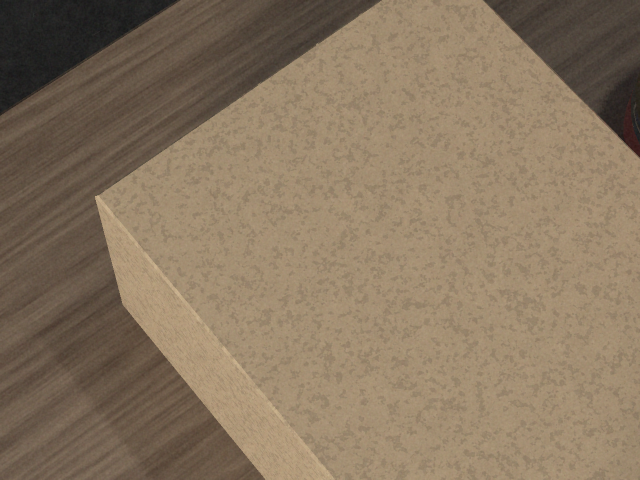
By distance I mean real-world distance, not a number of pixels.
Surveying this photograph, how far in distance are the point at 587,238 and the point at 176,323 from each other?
125mm

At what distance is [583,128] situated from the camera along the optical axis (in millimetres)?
503

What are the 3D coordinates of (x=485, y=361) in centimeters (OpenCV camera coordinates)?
(4.6, 3.4, 47.2)

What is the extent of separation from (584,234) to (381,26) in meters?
0.091

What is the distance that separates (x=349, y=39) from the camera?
51.5 cm

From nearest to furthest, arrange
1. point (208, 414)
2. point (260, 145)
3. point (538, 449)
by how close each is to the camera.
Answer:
point (538, 449) → point (260, 145) → point (208, 414)

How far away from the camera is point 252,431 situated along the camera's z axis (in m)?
0.511

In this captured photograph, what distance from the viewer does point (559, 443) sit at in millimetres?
462

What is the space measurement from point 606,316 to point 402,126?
0.273ft

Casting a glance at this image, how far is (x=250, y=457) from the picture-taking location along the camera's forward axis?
1.778ft

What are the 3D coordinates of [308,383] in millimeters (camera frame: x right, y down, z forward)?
(-3, 40, 469)

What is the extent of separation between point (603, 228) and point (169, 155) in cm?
12.9

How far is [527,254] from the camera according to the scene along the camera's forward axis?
486 mm

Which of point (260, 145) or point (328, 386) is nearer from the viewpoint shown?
point (328, 386)

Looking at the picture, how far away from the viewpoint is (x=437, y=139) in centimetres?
50.1

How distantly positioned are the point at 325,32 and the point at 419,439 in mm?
203

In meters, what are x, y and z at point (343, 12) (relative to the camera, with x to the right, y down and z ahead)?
(0.009, -0.084, 0.619)

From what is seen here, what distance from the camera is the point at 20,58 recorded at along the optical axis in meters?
0.854

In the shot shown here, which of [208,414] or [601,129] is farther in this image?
[208,414]

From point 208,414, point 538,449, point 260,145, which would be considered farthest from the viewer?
point 208,414

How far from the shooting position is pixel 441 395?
1.534 ft

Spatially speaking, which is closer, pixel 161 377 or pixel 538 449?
pixel 538 449

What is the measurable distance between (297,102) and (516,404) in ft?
0.372
